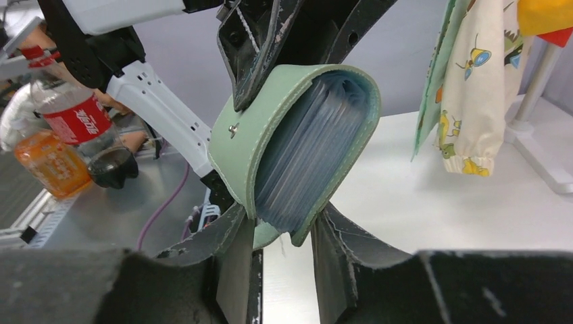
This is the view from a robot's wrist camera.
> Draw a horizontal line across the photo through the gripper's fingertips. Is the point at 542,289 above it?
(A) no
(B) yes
A
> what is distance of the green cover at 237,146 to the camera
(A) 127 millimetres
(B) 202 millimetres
A
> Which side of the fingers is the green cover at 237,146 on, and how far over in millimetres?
19 millimetres left
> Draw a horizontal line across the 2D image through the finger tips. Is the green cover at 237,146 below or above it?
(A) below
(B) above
B
